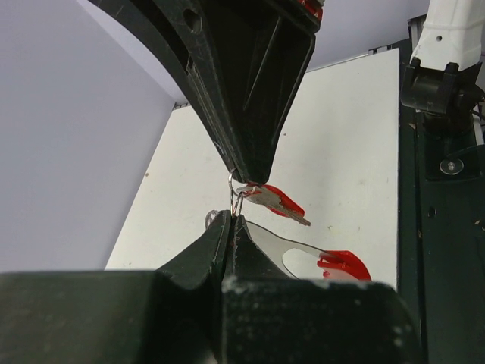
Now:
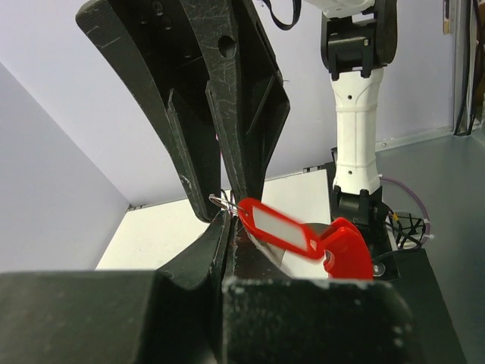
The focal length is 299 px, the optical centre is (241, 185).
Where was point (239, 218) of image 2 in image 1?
on the gripper
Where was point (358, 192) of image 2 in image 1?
[443, 68]
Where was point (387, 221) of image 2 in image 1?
[476, 109]
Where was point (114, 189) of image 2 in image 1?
[157, 87]
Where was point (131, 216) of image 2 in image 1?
[177, 115]
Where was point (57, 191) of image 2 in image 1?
[100, 90]
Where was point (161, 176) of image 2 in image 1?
hidden
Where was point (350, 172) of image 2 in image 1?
[439, 38]
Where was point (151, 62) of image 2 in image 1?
moved
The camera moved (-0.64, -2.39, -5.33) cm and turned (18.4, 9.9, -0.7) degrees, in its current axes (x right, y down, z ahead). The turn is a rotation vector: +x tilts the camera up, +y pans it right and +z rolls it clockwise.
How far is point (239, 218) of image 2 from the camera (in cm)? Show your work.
Same point in image 1: it moves with the camera, so can't triangulate
Depth ~ 13.0 cm
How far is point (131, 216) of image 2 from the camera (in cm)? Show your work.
Same point in image 1: (177, 115)
Lens distortion: small
Without the rotation = (177, 115) rotated by (-18.4, -9.9, 0.7) degrees = (122, 210)
Parallax in x = 122 - 131 = -9 px, too small to triangulate
Depth ~ 101.5 cm
